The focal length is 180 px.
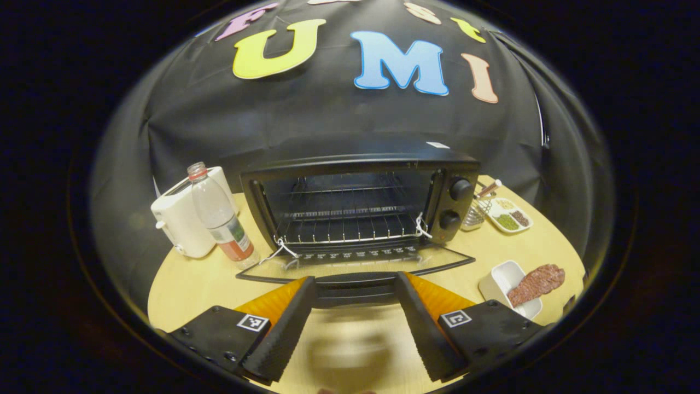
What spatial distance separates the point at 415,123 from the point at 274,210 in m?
0.52

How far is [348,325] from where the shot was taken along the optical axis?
0.18m

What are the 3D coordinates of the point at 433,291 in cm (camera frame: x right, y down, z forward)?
(5.9, 7.2, 9.8)

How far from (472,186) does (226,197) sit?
388 mm

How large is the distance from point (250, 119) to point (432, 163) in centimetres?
54.5

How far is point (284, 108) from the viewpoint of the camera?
441 millimetres

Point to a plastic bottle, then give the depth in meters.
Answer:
(219, 219), 0.216 meters

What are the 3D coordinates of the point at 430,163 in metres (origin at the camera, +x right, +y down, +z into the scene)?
(0.101, -0.054, 0.203)

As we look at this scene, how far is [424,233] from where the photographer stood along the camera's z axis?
0.881ft

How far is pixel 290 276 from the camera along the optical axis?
26.2cm

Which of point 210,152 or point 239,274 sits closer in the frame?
point 239,274

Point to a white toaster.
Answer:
[182, 224]

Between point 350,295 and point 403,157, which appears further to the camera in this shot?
point 403,157

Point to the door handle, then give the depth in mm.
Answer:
(355, 287), 142 mm

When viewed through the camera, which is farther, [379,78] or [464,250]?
[379,78]

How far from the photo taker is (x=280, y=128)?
18.82 inches

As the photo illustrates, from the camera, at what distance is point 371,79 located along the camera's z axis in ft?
1.37

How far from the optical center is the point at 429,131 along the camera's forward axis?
1.710 feet

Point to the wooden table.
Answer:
(191, 279)

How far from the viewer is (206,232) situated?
1.002 feet

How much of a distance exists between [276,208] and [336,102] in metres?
0.41
